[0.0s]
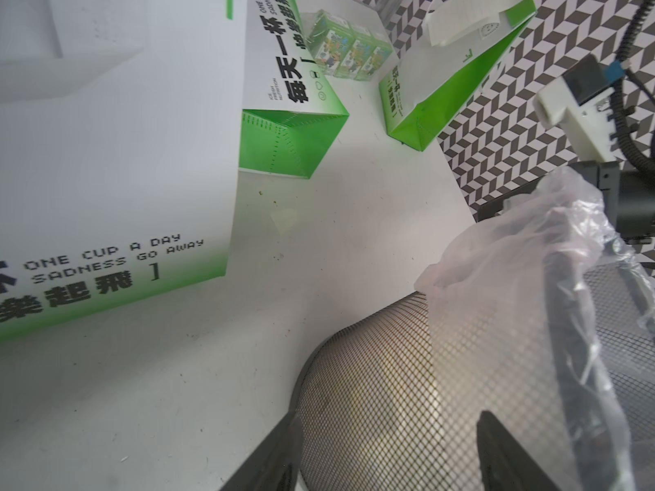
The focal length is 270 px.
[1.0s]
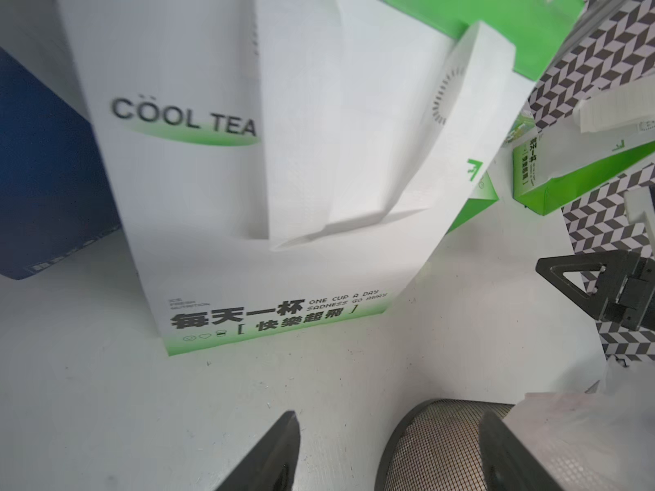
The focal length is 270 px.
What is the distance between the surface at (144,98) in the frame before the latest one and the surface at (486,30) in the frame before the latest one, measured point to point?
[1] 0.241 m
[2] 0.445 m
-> [2]
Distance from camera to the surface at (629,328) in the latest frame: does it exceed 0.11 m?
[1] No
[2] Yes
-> [2]
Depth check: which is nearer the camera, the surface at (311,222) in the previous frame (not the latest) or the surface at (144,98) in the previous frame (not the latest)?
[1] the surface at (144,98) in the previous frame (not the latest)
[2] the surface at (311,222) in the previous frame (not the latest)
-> [1]
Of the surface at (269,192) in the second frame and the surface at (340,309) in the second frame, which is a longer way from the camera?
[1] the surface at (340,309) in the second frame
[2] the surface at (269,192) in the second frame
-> [1]
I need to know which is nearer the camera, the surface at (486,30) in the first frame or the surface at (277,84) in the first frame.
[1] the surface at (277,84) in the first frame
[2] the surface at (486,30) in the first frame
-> [1]
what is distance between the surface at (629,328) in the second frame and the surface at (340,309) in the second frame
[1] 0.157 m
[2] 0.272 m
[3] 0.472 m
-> [2]
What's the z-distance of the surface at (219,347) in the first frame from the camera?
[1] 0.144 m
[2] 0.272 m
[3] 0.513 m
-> [2]
